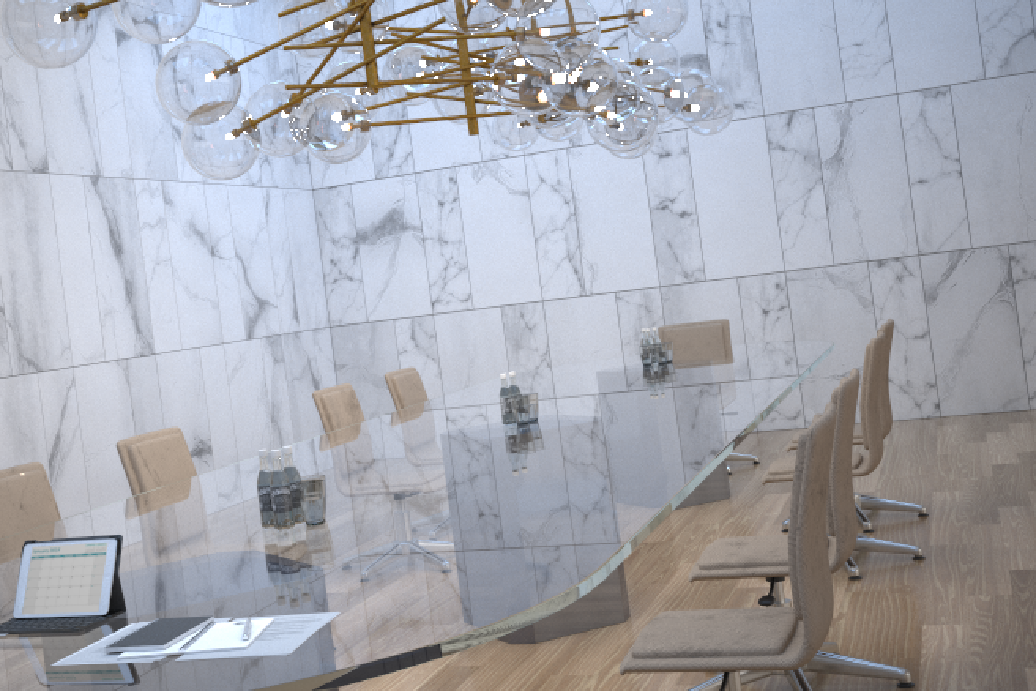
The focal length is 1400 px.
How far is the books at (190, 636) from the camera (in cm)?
257.0
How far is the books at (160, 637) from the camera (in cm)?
261.8
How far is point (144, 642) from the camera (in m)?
2.619
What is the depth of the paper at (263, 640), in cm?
254.1
